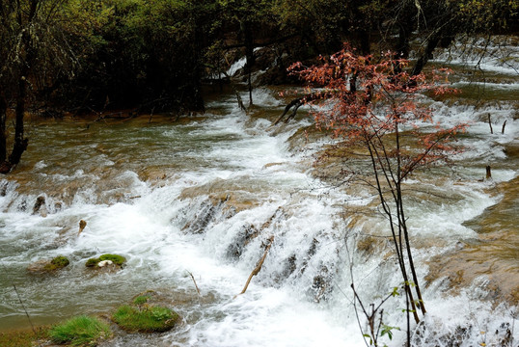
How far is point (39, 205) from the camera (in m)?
9.859
